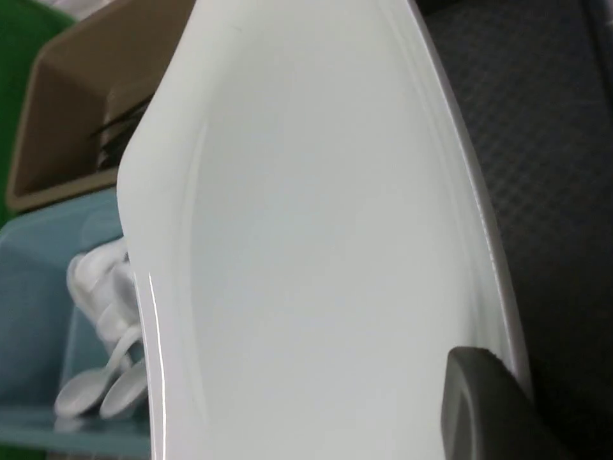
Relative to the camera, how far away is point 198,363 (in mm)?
235

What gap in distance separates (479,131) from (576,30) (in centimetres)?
9.0

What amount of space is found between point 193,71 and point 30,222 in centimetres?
40.1

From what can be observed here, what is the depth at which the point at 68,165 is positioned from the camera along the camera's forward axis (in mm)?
634

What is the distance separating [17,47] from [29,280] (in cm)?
26.7

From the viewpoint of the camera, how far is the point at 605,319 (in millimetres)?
338

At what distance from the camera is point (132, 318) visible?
544mm

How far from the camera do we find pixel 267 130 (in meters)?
0.220

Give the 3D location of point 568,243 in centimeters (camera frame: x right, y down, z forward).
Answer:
(16.1, 0.8, 36.3)

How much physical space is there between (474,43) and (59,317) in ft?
1.562

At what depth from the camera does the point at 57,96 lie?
643 millimetres

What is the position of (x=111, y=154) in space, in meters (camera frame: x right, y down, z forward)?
(-0.227, -0.088, 0.666)

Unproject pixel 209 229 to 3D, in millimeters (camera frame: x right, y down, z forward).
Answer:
(-41, 0, 242)

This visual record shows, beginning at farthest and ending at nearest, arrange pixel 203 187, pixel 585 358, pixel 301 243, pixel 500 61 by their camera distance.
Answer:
1. pixel 500 61
2. pixel 585 358
3. pixel 203 187
4. pixel 301 243

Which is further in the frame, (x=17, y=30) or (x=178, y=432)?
(x=17, y=30)

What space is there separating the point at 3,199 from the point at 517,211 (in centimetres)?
50.5

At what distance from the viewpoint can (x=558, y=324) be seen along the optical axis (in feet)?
1.155

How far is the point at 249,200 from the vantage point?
0.228 m

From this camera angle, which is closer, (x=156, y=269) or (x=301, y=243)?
(x=301, y=243)

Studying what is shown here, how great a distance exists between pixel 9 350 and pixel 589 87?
54.7 cm

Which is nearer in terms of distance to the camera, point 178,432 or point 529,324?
point 178,432

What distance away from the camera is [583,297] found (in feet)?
1.144

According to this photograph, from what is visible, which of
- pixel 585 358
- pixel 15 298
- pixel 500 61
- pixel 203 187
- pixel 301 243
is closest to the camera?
pixel 301 243
